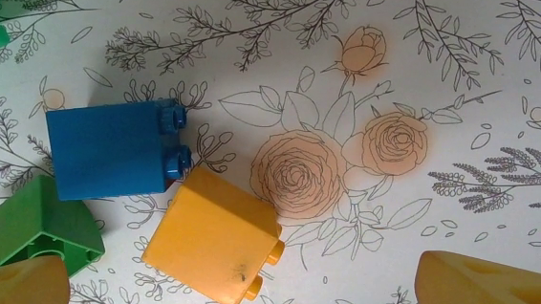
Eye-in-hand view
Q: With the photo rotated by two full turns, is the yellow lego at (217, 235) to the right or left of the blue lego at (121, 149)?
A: right
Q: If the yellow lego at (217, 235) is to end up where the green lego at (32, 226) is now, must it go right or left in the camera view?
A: left
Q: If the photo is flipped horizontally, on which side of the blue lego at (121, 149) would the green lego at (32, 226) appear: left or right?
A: right
